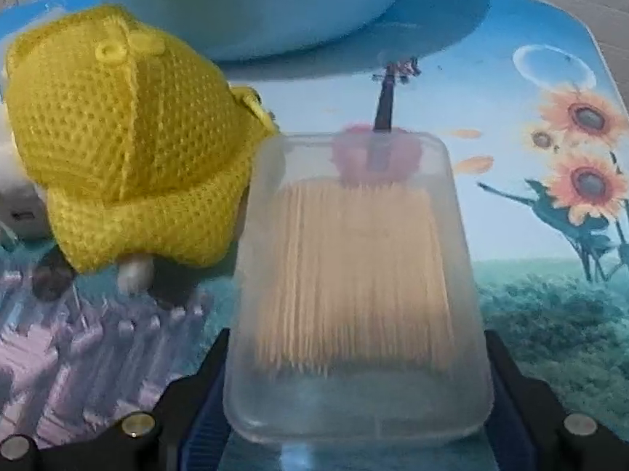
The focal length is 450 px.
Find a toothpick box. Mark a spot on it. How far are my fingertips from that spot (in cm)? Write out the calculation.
Where the fingertips would meet: at (362, 342), depth ≈ 12.9 cm
Toothpick box: at (361, 290), depth ≈ 10.6 cm
Ahead = object depth - fingertip depth = 10.6 - 12.9 = -2.3 cm
Right of the fingertips ≈ -0.1 cm
Down from the fingertips ≈ -1.9 cm
Distance = sqrt(ahead^2 + right^2 + down^2) = sqrt((-2.3)^2 + (-0.1)^2 + (-1.9)^2) = 3.0 cm
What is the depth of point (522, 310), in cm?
13.5
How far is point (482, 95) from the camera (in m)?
0.202
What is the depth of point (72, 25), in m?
0.119
